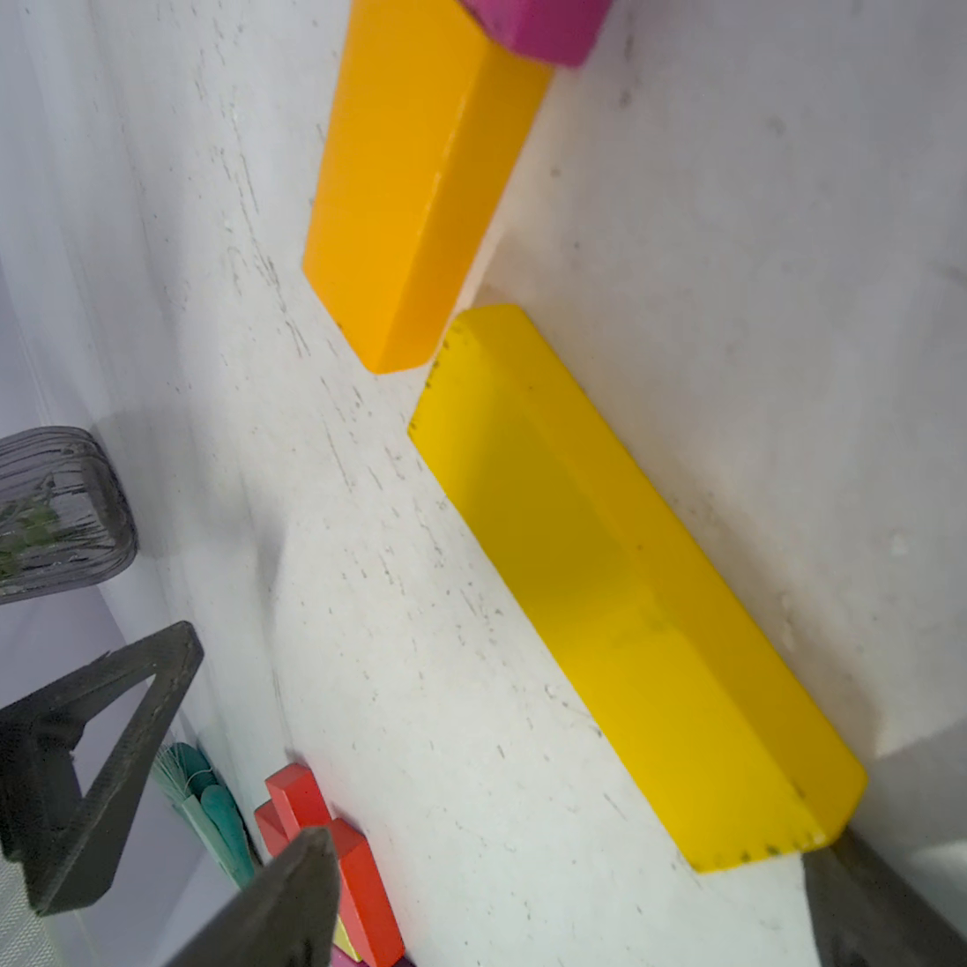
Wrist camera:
How far are the gripper fingertips from the magenta block located at (539, 41)?
1: 4.9 cm
2: 3.2 cm
3: 10.9 cm
4: 7.3 cm
Answer: 3
Find the offset of the orange block located at (363, 909) from the fingertip point, expressed in the gripper frame.
1: right: 9.2 cm, up: 17.5 cm, forward: 10.1 cm
2: right: 9.2 cm, down: 17.5 cm, forward: 10.1 cm
3: left: 9.2 cm, up: 17.5 cm, forward: 10.1 cm
4: left: 9.2 cm, down: 17.5 cm, forward: 10.1 cm
Answer: 4
How do I get my jaws over to the yellow block located at (751, 780)? Need all three directions.
1: right: 2.5 cm, up: 1.9 cm, back: 0.3 cm
2: left: 2.5 cm, up: 1.9 cm, back: 0.3 cm
Answer: 1
